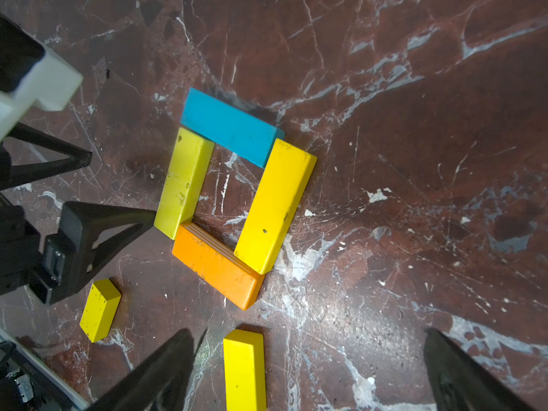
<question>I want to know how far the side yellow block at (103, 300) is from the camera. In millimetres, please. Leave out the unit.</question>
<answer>248</answer>
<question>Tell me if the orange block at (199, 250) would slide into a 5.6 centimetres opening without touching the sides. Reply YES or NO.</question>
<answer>YES.</answer>
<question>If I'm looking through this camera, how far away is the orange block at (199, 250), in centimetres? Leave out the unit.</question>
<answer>19.6</answer>
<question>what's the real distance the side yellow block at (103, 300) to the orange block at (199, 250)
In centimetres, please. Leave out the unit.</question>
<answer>15.0</answer>
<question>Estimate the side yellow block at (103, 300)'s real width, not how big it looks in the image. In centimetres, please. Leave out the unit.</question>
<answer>3.4</answer>
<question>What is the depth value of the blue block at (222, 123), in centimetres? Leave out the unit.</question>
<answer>18.1</answer>
